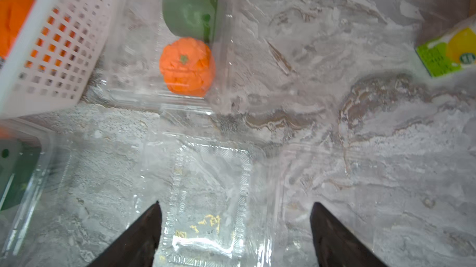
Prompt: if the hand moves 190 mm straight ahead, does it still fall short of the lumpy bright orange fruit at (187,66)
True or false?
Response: false

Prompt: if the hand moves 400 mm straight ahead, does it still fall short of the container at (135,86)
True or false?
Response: false

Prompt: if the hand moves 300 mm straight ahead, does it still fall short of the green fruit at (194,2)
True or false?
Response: false

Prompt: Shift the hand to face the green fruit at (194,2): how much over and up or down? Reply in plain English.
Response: Go 43 mm left and 103 mm up.

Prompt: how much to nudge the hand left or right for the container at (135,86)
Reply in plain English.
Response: Should be 137 mm left.

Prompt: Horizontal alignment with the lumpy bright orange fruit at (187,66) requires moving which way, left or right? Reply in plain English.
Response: Pretty sure it's left.

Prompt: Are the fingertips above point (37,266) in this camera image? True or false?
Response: True.

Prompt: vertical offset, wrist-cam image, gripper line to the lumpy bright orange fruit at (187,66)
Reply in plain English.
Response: Shift 45 mm up to line up.

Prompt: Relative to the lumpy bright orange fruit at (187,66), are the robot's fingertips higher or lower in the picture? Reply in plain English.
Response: The robot's fingertips are lower in the picture.

